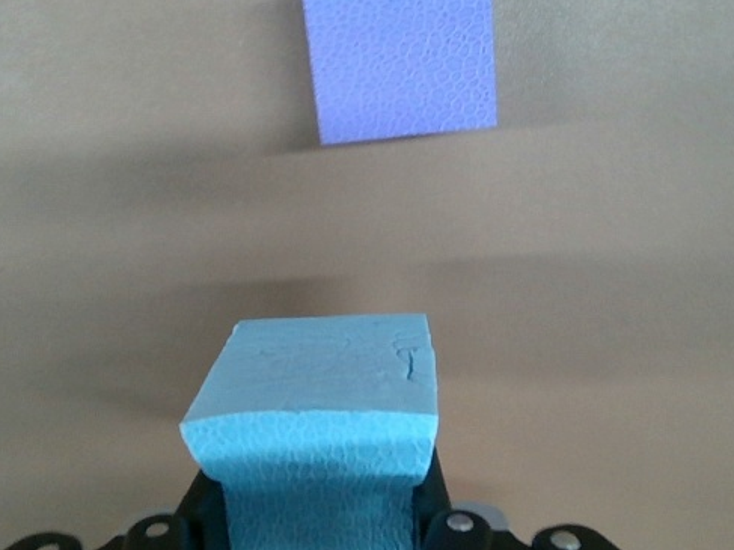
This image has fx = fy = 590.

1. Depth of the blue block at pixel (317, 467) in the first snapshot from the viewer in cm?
Approximately 13.6 cm.
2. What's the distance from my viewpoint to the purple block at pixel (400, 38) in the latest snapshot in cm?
Approximately 17.6 cm.
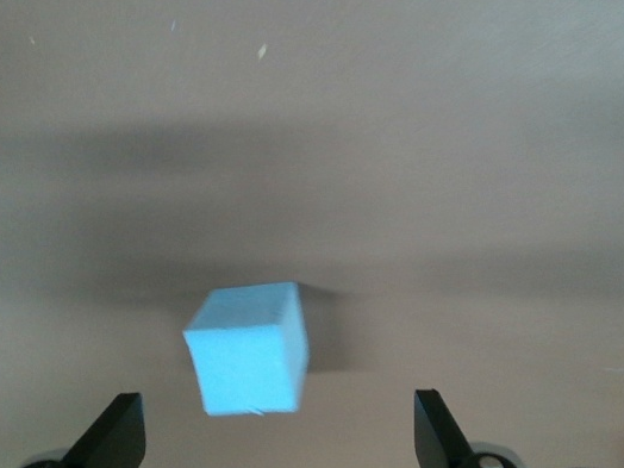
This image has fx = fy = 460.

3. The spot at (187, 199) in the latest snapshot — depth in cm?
Approximately 31.6 cm.
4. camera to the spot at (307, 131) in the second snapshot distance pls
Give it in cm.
Approximately 29.1 cm.
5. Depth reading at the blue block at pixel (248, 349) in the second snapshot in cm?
Approximately 25.7 cm.
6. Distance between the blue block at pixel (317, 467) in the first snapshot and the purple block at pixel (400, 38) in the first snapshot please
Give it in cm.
Approximately 12.5 cm.
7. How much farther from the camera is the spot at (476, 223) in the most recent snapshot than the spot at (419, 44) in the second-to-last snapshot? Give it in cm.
11.7 cm.
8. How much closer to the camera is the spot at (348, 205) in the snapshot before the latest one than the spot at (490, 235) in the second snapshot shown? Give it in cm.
4.1 cm.
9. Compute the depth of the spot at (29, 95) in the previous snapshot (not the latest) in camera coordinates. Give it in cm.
Approximately 24.1 cm.
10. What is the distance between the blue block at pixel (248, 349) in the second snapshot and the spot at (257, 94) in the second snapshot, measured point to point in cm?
Approximately 15.5 cm.
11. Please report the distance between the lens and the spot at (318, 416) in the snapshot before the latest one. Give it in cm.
Approximately 13.4 cm.
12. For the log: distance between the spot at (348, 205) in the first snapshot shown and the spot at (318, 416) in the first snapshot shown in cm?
Approximately 13.5 cm.
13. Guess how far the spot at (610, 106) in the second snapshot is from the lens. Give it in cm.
Approximately 26.2 cm.
